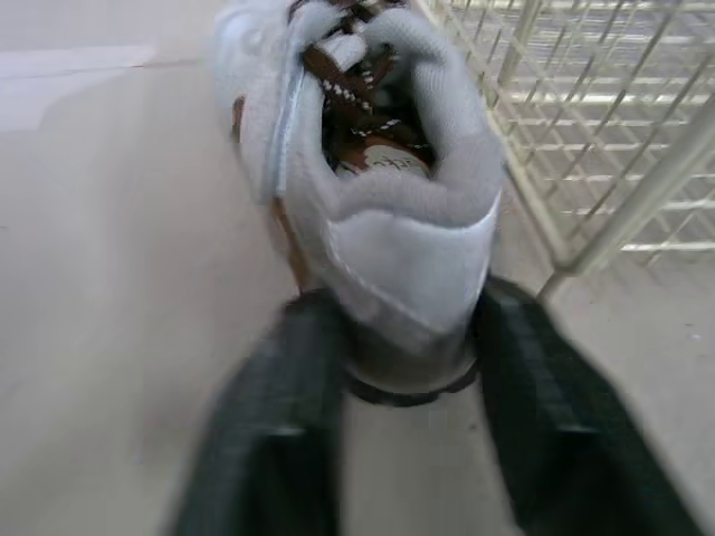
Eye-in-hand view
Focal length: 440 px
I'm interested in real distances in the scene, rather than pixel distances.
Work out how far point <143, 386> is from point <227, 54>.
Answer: 101 millimeters
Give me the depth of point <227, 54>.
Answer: 136 millimeters
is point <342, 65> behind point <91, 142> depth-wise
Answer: no
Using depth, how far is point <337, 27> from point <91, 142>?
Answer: 109 millimeters
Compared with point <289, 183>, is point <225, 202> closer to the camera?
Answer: no
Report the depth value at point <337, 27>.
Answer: 98 millimeters
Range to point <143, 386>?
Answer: 103 millimeters
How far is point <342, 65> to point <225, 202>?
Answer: 68 millimeters
